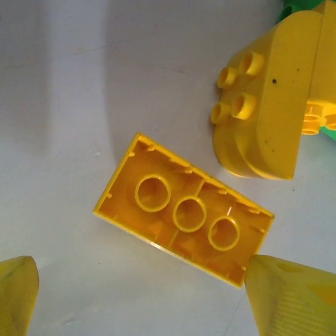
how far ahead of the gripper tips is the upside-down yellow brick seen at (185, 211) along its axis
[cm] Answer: Something like 1.8 cm.
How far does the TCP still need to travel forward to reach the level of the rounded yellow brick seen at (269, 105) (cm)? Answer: 3.0 cm from the fingertips.
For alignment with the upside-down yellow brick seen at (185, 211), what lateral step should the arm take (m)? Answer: It comes to 0.017 m right.
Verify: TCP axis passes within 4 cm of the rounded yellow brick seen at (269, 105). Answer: Nope
